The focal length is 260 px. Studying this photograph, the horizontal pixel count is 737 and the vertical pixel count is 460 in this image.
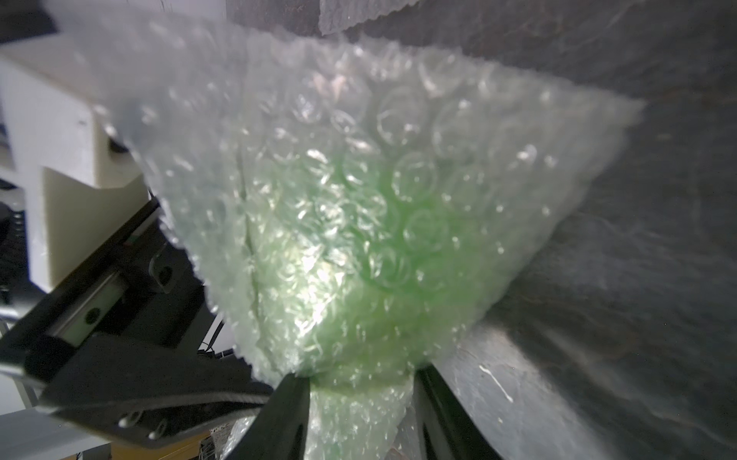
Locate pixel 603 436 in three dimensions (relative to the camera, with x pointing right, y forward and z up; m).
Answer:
(0.075, 0.079, -0.059)

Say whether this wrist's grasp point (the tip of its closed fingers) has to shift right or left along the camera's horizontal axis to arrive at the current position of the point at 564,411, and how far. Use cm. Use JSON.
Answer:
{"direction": "right", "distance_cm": 6.8}

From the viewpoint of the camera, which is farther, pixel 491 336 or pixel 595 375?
pixel 491 336

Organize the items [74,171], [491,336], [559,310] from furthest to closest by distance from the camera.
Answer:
[491,336] → [559,310] → [74,171]

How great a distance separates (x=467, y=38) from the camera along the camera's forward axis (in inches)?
3.85

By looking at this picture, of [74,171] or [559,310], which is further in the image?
[559,310]

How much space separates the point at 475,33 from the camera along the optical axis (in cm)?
9.6

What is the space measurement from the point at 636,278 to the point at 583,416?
0.150 feet

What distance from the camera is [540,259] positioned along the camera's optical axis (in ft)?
0.290

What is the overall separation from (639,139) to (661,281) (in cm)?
3.5

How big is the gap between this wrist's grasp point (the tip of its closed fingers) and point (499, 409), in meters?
0.060

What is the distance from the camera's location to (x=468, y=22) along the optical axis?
0.319ft

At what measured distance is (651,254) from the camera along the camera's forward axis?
67mm

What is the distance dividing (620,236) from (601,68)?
0.044m

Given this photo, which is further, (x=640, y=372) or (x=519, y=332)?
(x=519, y=332)

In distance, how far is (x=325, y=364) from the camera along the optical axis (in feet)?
0.280

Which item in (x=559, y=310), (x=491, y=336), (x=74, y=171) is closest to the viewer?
(x=74, y=171)

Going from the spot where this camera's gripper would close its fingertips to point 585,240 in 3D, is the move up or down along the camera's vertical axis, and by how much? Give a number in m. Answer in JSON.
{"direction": "up", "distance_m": 0.047}

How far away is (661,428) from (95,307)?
0.589ft

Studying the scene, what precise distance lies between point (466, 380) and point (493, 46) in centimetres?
12.7

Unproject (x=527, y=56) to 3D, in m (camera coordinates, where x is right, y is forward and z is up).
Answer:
(0.054, 0.084, 0.052)

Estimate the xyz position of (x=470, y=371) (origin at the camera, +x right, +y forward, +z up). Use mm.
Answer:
(49, 116, -60)

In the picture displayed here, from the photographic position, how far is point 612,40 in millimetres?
68

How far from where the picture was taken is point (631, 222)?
0.228 ft

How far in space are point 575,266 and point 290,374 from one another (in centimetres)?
9.7

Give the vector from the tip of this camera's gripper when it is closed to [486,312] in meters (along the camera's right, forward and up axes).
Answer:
(0.051, 0.011, 0.018)

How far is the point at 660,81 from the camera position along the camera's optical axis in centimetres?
6.2
